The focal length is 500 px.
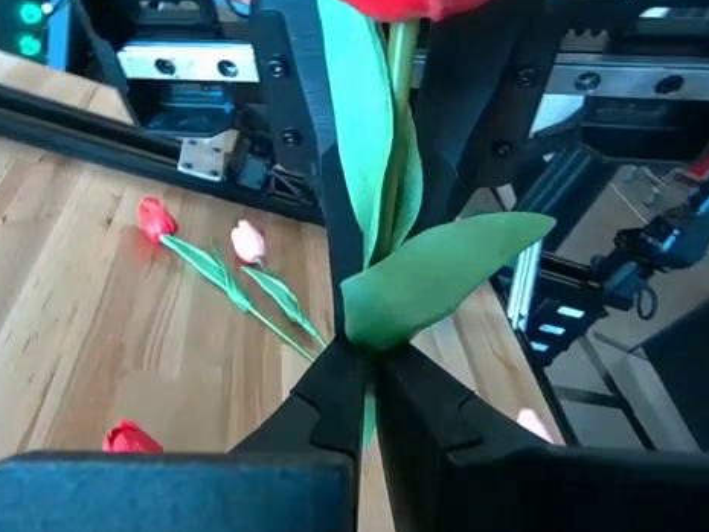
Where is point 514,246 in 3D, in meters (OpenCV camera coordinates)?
(0.032, -0.004, 0.102)

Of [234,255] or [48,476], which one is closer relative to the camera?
[48,476]

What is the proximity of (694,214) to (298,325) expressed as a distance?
0.63 meters

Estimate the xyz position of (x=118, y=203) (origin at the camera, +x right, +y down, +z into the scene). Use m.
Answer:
(-0.248, -0.066, 0.503)

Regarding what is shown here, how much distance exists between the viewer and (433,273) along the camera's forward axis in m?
0.10

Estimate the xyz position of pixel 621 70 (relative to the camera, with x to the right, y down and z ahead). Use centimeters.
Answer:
(6.9, -5.0, 13.2)

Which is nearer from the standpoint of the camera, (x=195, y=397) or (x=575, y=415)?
(x=195, y=397)

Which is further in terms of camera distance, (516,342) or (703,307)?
(703,307)

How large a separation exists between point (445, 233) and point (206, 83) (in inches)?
4.10

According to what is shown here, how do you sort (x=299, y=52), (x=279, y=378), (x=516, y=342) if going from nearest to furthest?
(x=299, y=52) < (x=279, y=378) < (x=516, y=342)

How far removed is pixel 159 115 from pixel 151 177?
1.375ft

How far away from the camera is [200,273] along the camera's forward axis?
1.582ft

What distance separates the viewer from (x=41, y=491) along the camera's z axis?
0.110 ft

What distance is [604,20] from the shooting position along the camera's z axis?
12.9cm

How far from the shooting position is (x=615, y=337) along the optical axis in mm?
2602

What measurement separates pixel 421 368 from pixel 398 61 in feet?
0.20

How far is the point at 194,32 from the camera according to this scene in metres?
0.14

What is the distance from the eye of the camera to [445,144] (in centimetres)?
11.2

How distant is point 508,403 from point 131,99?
1.625ft

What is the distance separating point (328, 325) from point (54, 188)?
0.31 meters

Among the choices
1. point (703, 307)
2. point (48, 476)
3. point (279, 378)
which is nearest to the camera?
point (48, 476)

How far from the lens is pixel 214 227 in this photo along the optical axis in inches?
21.33

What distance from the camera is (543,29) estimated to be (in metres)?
0.11
